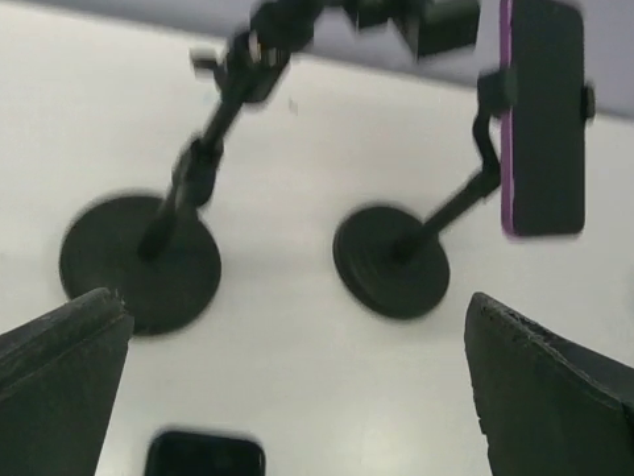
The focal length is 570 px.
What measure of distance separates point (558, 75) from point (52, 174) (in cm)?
35.0

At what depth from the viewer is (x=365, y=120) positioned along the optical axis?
587 mm

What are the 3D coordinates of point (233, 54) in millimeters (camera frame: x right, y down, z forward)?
(-35, -78, 243)

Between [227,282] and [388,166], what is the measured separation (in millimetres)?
220

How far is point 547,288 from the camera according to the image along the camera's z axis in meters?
0.583

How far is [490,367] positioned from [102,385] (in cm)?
8.8

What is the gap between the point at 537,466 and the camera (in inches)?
3.92

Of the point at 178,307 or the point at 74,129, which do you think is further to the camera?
the point at 74,129

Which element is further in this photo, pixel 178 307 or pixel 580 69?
pixel 178 307

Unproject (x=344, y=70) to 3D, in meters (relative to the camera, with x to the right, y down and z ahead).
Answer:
(0.029, -0.179, 0.611)

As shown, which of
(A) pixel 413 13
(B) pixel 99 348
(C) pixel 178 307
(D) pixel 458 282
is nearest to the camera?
(B) pixel 99 348

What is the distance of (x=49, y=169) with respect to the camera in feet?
1.368

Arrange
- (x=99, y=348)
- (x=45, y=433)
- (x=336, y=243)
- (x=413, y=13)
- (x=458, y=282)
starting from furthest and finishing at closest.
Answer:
(x=458, y=282)
(x=336, y=243)
(x=413, y=13)
(x=99, y=348)
(x=45, y=433)

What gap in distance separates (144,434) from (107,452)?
0.95 inches

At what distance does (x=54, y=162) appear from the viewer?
42.1 cm

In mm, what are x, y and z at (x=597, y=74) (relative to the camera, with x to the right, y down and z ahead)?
(360, -210, 734)

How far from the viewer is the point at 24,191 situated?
401 millimetres

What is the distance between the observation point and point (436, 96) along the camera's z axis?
658mm

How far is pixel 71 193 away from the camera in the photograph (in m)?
0.416

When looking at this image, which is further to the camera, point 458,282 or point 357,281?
point 458,282

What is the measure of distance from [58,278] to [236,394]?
0.145 meters

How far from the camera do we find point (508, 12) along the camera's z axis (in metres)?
0.320

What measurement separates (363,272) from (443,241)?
4.60 inches
